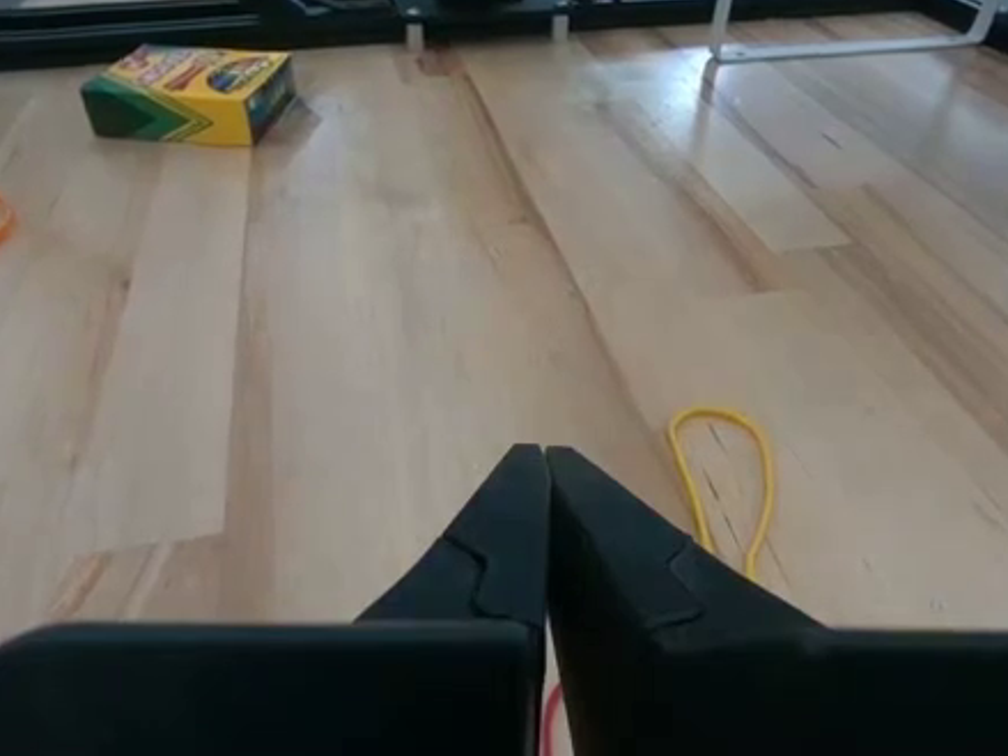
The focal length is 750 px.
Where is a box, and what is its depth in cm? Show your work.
Location: (200, 97)
Opposite edges: (83, 88), (287, 102)
Size in pixels = sqrt((287 - 83)**2 + (102 - 88)**2) = 204 px
Actual size ~ 11.0 cm
Depth = focal length * actual size / size in pixels = 750 * 11.0 / 204 = 40.4 cm
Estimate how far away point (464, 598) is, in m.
0.062
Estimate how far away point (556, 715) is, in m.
0.178
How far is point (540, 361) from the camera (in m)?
0.277
